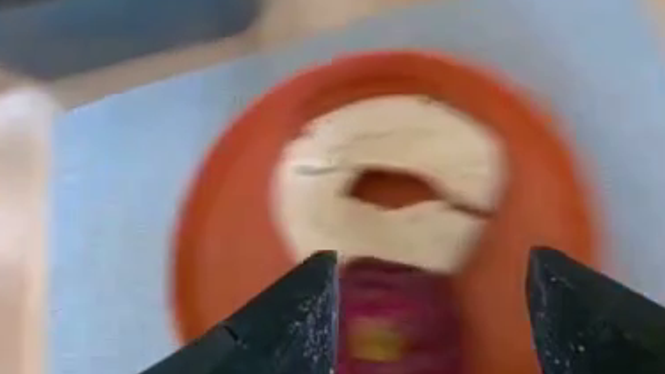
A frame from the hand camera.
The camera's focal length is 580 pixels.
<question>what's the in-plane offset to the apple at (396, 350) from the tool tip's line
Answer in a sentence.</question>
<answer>The horizontal and vertical correction to target the apple at (396, 350) is 0.3cm to the left and 6.3cm down.</answer>
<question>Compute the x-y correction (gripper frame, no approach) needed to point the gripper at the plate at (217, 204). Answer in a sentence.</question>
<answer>To line the gripper up with the plate at (217, 204) in its own frame, it should move 9.2cm to the left and 5.9cm down.</answer>
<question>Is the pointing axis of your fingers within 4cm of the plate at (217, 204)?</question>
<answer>no</answer>
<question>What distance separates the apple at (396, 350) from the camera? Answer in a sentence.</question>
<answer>The range from the camera to the apple at (396, 350) is 19.2cm.</answer>
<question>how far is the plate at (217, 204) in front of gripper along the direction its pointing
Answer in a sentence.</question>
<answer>The approach-axis offset between the TCP and the plate at (217, 204) is 18.0cm.</answer>
